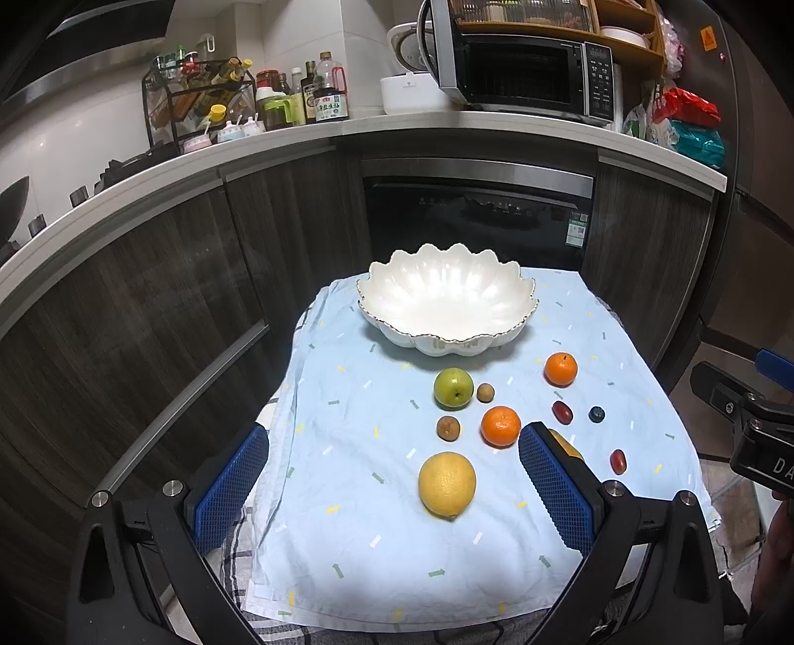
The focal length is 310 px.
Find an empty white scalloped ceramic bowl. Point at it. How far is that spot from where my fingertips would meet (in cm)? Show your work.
Where the fingertips would meet: pixel (393, 417), depth ~ 13.1 cm
Empty white scalloped ceramic bowl: pixel (447, 298), depth ~ 54.3 cm
Ahead = object depth - fingertip depth = 54.3 - 13.1 = 41.2 cm
Right of the fingertips ~ 9.7 cm
Down from the fingertips ~ -10.6 cm
Straight-line distance = sqrt(ahead**2 + right**2 + down**2) = sqrt(41.2**2 + 9.7**2 + (-10.6)**2) = 43.6 cm
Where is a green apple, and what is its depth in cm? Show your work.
Location: (453, 388)
Edges: (433, 389), (474, 389)
Size in the image = 474 - 433 = 41 px
True size ~ 4.9 cm
Depth = focal length * true size / size in the image = 310 * 4.9 / 41 = 37.0 cm
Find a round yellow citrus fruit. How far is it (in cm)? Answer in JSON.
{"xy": [447, 485], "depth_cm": 23.8}
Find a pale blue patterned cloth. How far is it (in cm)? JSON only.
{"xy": [348, 496], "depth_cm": 28.0}
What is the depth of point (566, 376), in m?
0.353
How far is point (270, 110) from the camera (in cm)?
66.5
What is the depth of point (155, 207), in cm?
33.8
